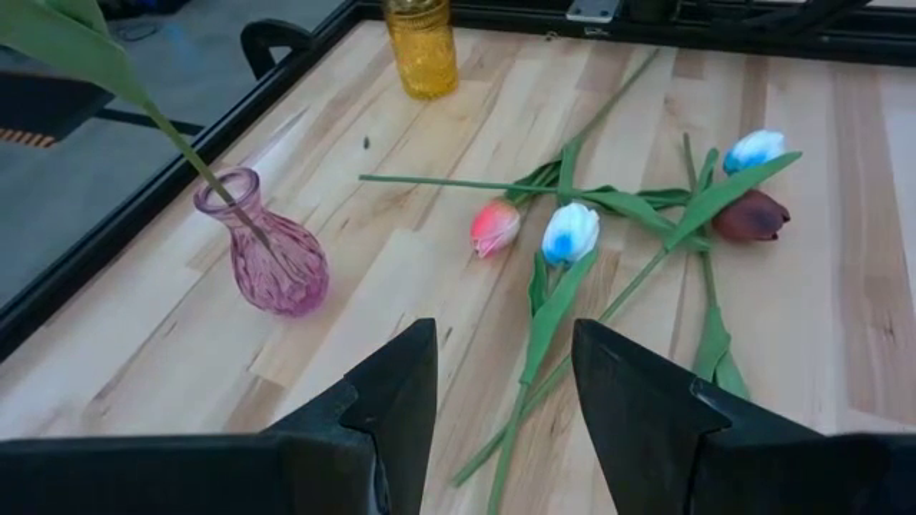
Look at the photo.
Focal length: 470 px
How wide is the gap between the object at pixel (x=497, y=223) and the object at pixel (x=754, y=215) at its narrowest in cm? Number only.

13.5

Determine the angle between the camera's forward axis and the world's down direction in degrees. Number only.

38

